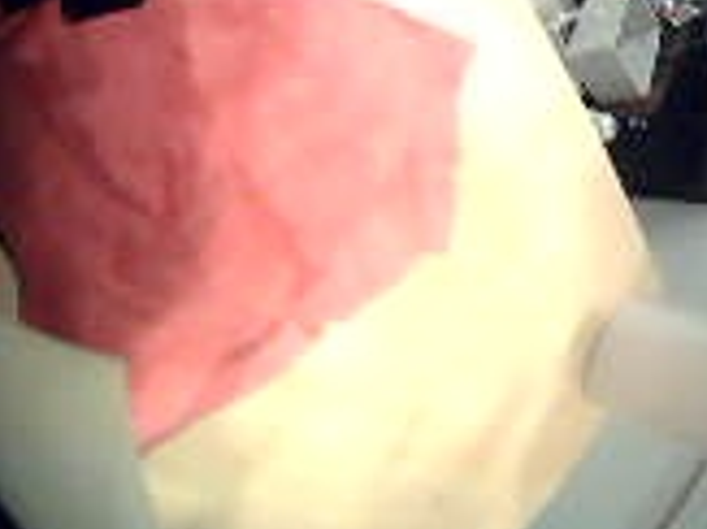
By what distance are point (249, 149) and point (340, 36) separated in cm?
7.5

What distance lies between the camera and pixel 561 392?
35.0 cm

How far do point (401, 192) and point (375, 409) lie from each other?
0.584 ft

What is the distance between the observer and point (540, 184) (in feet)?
0.828

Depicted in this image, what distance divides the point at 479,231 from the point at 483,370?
0.134 m

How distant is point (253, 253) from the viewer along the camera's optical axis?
15.0 centimetres

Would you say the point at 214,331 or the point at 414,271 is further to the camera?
the point at 414,271

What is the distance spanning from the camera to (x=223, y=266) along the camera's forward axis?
148 mm

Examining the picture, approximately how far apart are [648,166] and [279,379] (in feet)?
4.831

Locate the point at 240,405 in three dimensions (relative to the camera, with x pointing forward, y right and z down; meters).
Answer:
(0.230, -0.080, 0.097)

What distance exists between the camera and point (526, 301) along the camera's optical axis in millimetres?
286

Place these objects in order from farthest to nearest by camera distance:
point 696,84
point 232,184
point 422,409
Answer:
1. point 696,84
2. point 422,409
3. point 232,184

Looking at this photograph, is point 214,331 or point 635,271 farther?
point 635,271

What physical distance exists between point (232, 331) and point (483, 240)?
0.190 meters

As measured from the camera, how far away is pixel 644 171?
938mm

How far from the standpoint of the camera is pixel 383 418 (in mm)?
271

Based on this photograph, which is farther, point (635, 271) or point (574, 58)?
point (574, 58)

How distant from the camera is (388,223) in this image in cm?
17.6

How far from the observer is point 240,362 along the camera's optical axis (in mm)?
163

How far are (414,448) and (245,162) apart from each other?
274mm

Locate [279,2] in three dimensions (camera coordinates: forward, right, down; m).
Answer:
(0.133, -0.048, -0.123)

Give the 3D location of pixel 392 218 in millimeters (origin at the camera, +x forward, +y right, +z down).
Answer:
(178, 20, -24)

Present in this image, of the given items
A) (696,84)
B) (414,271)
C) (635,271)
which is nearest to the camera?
(414,271)
